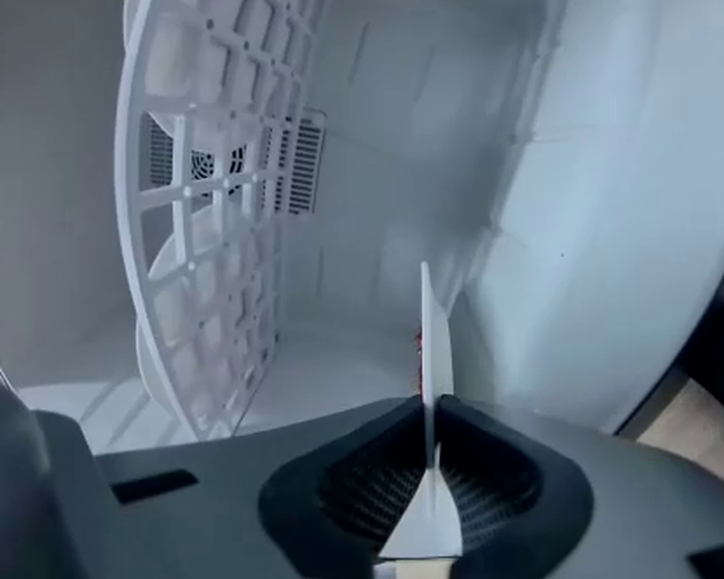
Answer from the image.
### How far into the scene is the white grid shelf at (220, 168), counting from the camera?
13.1 cm

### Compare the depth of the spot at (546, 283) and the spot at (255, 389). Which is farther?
the spot at (255, 389)

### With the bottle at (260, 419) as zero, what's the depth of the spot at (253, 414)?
bottle not visible

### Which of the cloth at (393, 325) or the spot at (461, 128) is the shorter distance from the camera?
no cloth in view

